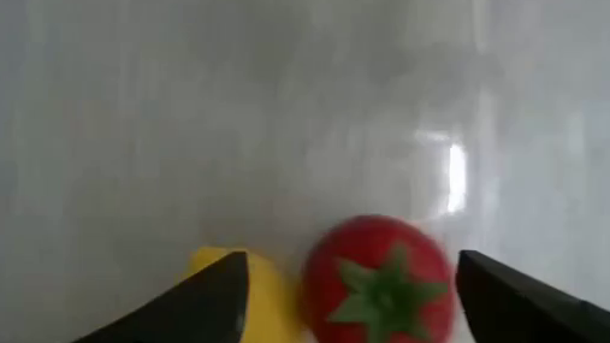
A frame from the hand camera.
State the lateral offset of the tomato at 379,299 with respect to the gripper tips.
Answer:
1.2 cm to the right
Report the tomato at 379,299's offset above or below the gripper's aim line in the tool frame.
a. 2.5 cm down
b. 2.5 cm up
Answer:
a.
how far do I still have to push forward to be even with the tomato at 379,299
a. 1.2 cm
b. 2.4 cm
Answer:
b.
